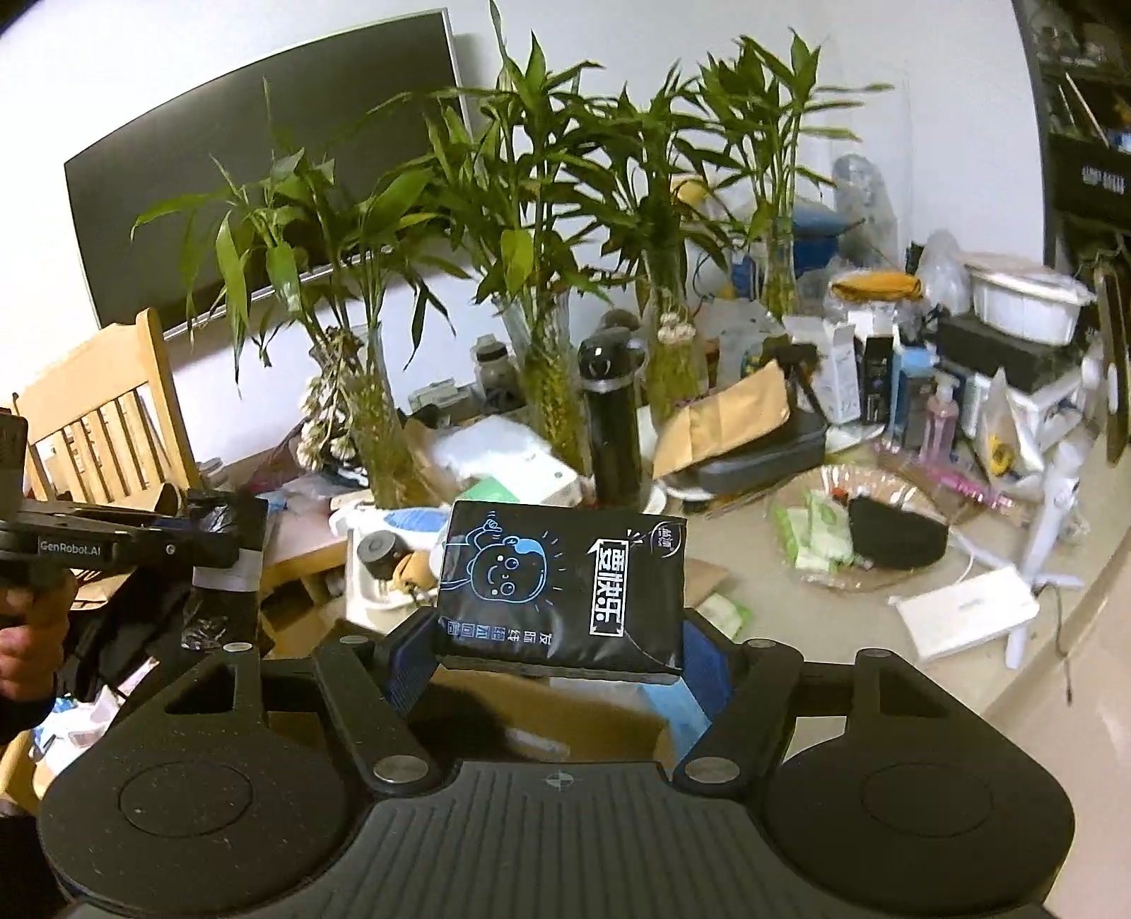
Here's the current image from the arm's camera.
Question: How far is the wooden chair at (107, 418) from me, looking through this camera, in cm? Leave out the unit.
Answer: 64.1

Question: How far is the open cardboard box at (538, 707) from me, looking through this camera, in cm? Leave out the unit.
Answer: 30.1

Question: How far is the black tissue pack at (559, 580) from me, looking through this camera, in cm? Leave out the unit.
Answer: 12.8

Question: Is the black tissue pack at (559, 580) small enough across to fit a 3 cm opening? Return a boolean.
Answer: False

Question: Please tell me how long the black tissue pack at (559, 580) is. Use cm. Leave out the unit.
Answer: 6.1

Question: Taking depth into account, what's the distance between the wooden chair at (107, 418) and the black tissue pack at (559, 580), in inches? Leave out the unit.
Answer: 36.5

